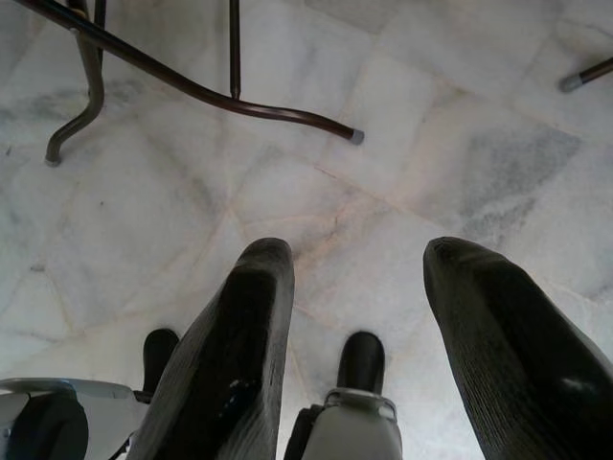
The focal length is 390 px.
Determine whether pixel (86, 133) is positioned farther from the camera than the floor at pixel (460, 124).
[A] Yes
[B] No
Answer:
A
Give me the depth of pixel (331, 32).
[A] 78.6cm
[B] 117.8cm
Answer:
A
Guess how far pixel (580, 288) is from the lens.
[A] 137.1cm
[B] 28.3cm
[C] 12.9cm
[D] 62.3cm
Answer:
D
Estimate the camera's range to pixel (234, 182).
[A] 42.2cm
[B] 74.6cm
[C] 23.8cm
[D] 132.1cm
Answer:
B
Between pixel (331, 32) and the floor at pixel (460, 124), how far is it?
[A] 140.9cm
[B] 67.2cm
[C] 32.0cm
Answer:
C
